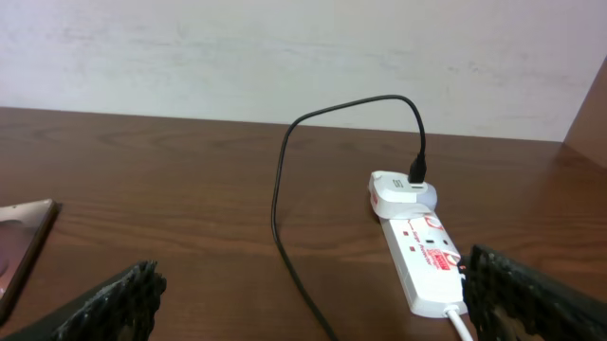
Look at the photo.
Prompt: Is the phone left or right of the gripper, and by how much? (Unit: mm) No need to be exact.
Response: left: 298

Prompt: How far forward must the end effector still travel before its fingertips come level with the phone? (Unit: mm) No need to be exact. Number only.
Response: 203

